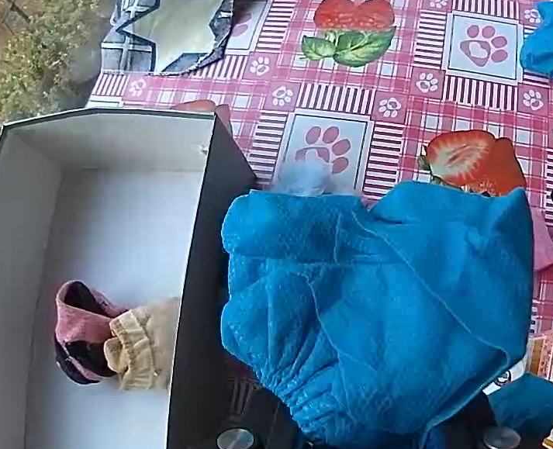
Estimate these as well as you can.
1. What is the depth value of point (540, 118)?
Approximately 34.6cm.
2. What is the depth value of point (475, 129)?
Approximately 35.6cm.
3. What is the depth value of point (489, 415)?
Approximately 7.9cm.
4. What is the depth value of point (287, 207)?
Approximately 10.6cm.
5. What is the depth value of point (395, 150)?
Approximately 36.6cm.
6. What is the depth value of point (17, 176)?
Approximately 37.0cm.
